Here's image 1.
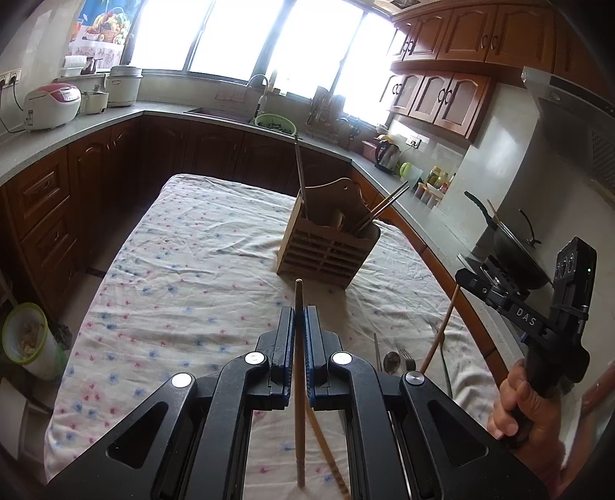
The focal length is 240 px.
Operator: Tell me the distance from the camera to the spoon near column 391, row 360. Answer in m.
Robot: Around 0.33 m.
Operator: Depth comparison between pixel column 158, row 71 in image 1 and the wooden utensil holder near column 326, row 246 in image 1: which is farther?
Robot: Pixel column 158, row 71 in image 1.
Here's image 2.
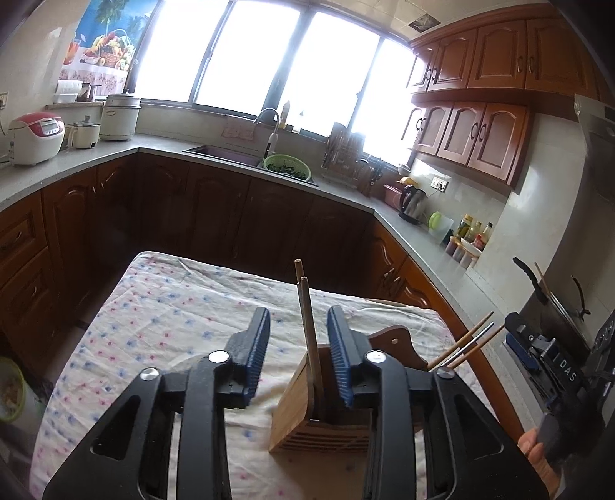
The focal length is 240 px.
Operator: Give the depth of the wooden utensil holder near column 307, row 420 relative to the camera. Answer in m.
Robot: Around 0.15 m.
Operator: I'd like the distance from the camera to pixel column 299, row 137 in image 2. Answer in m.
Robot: Around 1.60 m.
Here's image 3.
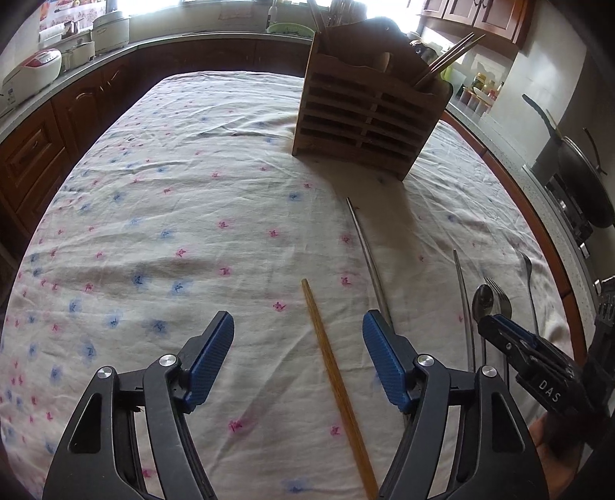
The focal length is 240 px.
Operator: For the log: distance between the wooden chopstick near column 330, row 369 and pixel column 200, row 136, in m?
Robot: Around 0.27 m.
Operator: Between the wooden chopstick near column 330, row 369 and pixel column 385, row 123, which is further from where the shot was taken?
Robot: Pixel column 385, row 123.
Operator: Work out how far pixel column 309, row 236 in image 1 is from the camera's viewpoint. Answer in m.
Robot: Around 0.38 m.
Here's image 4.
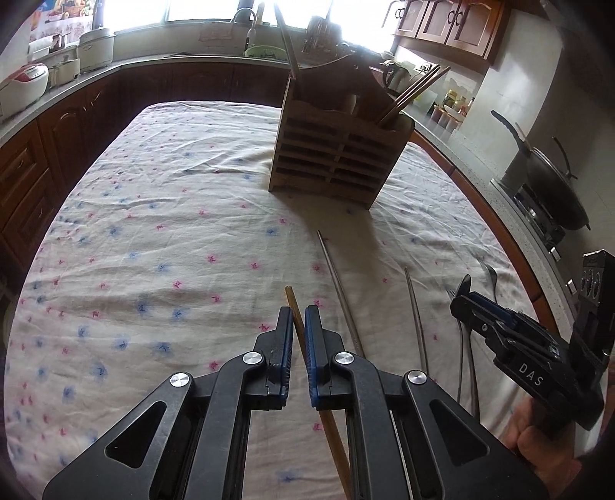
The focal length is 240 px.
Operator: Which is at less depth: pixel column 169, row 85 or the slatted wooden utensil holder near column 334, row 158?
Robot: The slatted wooden utensil holder near column 334, row 158.
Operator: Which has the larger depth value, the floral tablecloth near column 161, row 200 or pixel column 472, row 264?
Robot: Pixel column 472, row 264.
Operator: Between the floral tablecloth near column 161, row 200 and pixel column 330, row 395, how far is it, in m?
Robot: Around 0.25 m.
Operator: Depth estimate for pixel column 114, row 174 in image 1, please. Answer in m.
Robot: Around 1.02 m.
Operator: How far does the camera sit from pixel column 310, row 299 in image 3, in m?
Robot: Around 0.15 m.
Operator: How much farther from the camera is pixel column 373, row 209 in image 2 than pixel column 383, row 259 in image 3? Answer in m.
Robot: 1.13 m.
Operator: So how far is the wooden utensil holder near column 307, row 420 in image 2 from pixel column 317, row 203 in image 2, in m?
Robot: Around 1.21 m.
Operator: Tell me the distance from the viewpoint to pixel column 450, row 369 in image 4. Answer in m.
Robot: Around 0.18 m.
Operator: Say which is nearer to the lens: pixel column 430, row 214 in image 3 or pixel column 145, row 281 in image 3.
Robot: Pixel column 145, row 281 in image 3.
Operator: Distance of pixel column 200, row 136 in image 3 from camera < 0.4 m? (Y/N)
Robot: Y.
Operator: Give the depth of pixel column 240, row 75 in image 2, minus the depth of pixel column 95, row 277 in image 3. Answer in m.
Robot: 1.38 m.
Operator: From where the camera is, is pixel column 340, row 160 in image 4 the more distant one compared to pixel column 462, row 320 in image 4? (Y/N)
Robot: Y.
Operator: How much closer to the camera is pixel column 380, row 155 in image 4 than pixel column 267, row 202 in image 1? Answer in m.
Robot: 0.38 m.
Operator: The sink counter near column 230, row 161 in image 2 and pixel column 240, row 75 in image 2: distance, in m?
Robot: Around 1.00 m.
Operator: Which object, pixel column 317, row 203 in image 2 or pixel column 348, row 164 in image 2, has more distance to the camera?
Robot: Pixel column 348, row 164 in image 2.
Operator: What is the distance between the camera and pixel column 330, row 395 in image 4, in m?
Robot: Around 0.06 m.
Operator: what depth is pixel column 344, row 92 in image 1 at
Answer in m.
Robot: Around 1.82 m.
